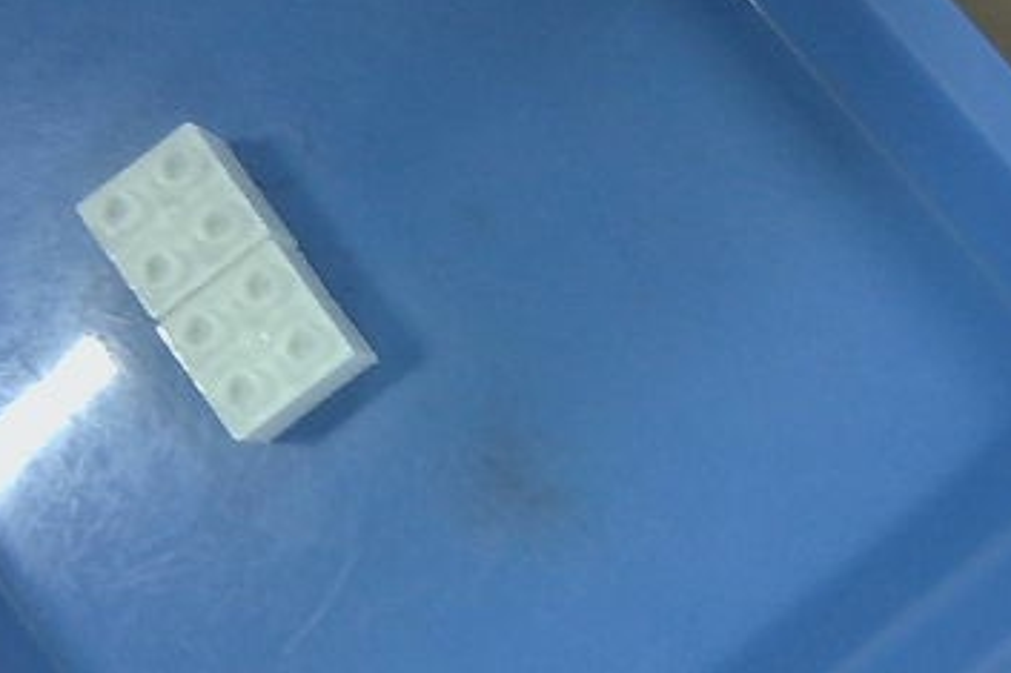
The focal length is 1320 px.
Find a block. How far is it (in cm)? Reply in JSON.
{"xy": [267, 345], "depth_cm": 28.6}
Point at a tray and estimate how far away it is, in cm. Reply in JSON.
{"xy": [794, 416], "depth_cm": 29.4}
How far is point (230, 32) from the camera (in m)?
0.316
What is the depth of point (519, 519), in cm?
29.7
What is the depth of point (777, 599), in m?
0.291
